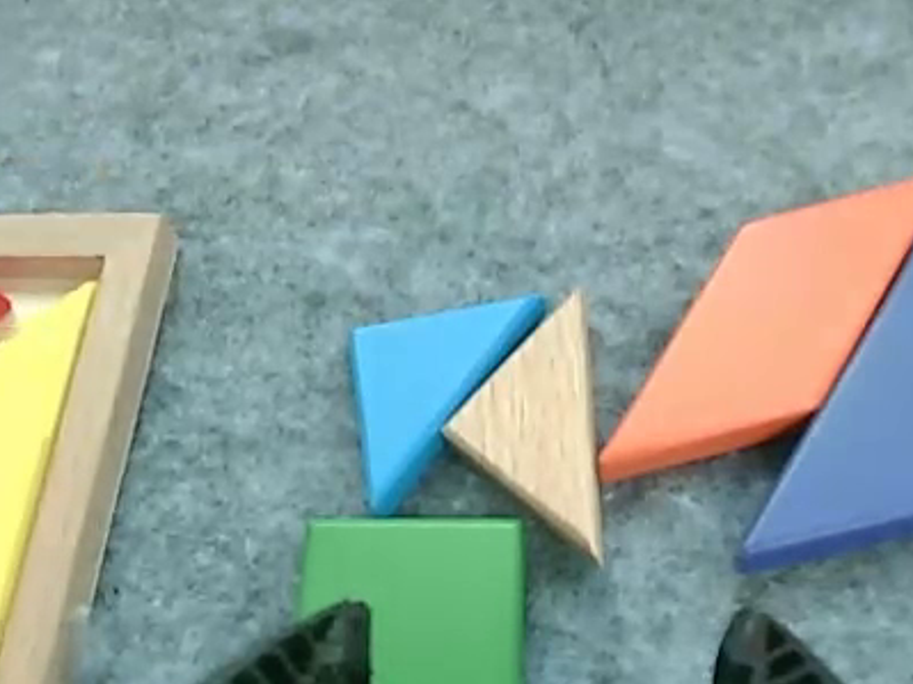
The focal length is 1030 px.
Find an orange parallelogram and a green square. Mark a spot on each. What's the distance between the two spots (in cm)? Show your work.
Orange parallelogram: pixel (760, 346), depth ≈ 16.0 cm
Green square: pixel (440, 584), depth ≈ 15.6 cm
Difference in the image plane ≈ 6.2 cm
Depth difference = 16.0 - 15.6 = 0.4 cm
Total distance = sqrt(difference in the image plane^2 + depth difference^2) = sqrt(6.2^2 + 0.4^2) = 6.2 cm
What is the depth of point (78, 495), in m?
0.175
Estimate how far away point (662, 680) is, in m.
0.153
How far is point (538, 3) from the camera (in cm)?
20.9
